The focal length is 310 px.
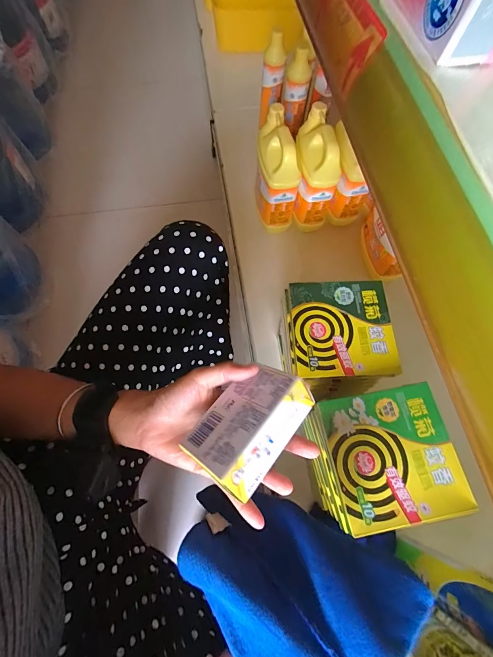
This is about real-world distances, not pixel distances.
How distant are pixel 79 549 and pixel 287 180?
631 millimetres

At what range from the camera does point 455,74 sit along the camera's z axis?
0.15 m

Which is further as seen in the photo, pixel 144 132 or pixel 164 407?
pixel 144 132

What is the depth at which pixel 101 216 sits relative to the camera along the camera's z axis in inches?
38.59

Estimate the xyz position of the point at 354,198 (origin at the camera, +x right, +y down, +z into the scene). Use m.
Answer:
(0.232, -0.280, 0.673)

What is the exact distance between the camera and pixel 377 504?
331 millimetres

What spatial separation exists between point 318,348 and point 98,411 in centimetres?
27.1

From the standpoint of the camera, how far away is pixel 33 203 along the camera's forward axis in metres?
0.93

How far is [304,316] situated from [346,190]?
37.3 centimetres

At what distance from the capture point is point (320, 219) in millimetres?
710

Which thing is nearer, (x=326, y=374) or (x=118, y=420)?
(x=118, y=420)

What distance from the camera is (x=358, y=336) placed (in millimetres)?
425

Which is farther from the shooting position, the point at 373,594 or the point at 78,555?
the point at 78,555

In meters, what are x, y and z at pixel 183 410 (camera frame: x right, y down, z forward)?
(-0.056, 0.073, 0.278)

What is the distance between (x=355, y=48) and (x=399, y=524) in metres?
0.40

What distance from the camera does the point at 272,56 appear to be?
0.70m

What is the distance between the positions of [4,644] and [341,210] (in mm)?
770

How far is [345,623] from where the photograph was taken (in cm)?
21.3

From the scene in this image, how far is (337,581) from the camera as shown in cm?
22.9

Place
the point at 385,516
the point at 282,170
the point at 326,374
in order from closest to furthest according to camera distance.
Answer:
the point at 385,516 < the point at 326,374 < the point at 282,170

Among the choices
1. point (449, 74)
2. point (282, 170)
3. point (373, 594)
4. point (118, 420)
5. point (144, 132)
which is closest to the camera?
point (449, 74)

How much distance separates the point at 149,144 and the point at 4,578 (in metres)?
1.40

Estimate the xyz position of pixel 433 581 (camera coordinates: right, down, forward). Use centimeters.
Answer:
(24.5, 33.1, 40.8)
